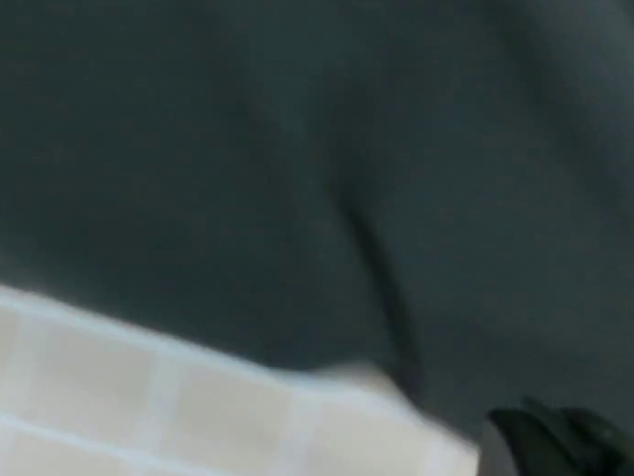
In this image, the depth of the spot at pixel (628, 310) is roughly 10.6 in.
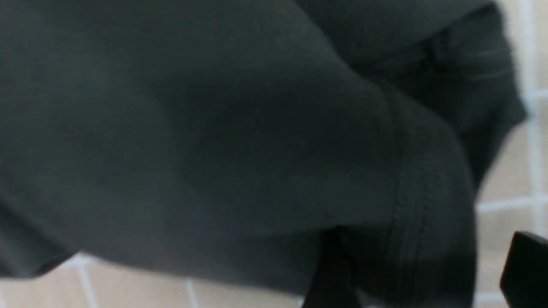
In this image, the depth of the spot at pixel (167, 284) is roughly 6.6 in.
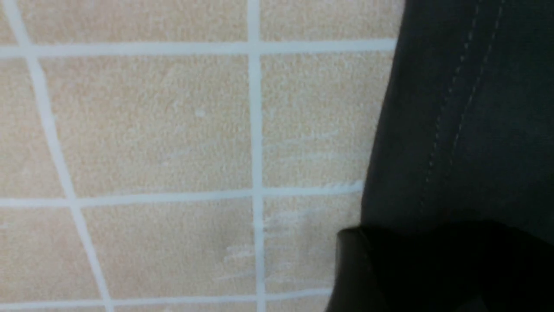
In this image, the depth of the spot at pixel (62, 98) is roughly 3.4 in.
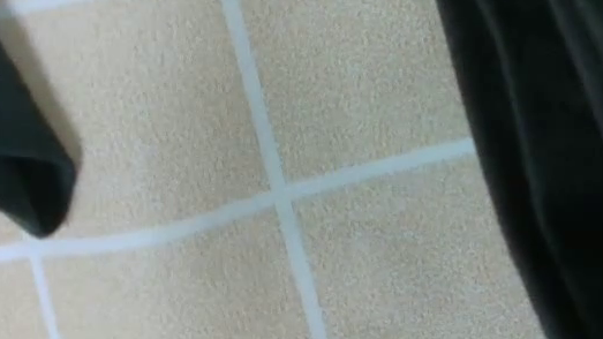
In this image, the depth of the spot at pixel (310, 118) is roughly 6.8 in.
